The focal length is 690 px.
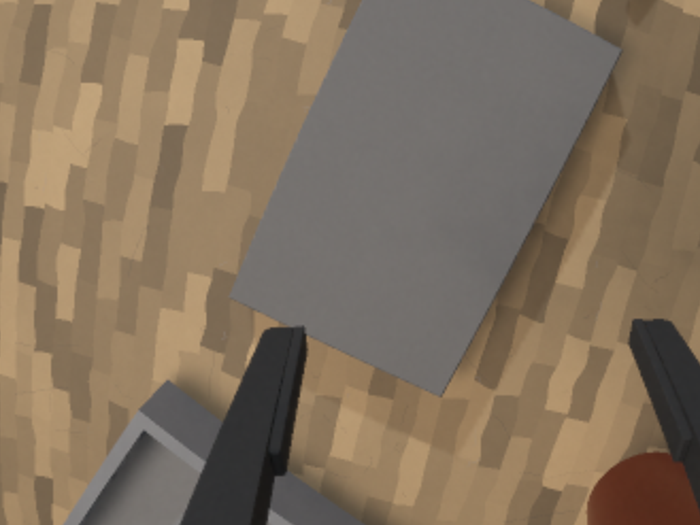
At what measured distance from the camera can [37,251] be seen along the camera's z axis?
29.3cm

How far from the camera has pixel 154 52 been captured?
0.266 metres

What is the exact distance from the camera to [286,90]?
26.3cm

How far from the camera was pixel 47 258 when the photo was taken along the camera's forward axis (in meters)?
0.293

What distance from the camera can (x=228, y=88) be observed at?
0.871ft

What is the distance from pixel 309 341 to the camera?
0.934ft

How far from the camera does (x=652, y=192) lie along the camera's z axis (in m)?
0.252

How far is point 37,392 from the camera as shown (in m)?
0.310

